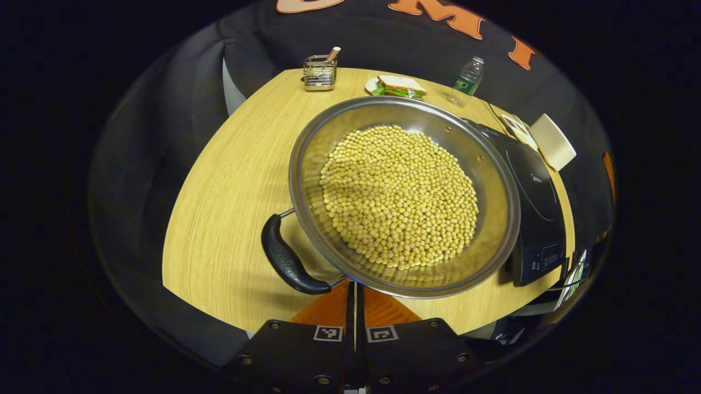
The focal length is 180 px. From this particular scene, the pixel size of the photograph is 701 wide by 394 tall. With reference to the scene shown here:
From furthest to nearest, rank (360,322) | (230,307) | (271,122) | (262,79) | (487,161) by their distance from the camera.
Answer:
(262,79)
(271,122)
(487,161)
(230,307)
(360,322)

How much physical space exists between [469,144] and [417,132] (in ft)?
0.287

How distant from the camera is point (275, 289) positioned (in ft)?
0.499

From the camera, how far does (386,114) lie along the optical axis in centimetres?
22.8

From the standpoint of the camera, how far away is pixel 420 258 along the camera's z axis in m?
0.167

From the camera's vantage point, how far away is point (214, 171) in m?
0.211

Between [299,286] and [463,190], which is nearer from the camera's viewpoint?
[299,286]

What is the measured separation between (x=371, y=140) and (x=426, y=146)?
0.284 ft

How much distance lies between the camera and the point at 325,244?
0.121 metres

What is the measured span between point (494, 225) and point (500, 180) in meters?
0.078

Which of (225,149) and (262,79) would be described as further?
(262,79)

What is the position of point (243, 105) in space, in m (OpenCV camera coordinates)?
(-0.258, -0.258, 0.306)

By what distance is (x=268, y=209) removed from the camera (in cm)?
19.6

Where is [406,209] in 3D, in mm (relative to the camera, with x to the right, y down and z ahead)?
(64, 13, 195)

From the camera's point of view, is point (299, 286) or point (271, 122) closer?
point (299, 286)

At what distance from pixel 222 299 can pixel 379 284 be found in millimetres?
188

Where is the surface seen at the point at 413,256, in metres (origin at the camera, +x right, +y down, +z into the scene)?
(0.065, 0.068, 0.166)

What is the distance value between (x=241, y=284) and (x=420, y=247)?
20.7 centimetres

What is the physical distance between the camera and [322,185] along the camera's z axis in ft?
0.655

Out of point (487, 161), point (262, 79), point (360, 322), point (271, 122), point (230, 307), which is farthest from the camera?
point (262, 79)

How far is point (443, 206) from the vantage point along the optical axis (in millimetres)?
199

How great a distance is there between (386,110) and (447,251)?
0.230 m

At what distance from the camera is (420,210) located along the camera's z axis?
0.639 ft
